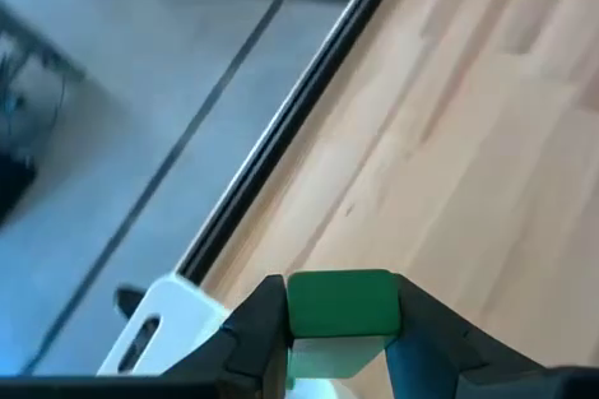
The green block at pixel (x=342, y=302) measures 0.013 m across.
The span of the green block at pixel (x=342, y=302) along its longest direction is 0.024 m.
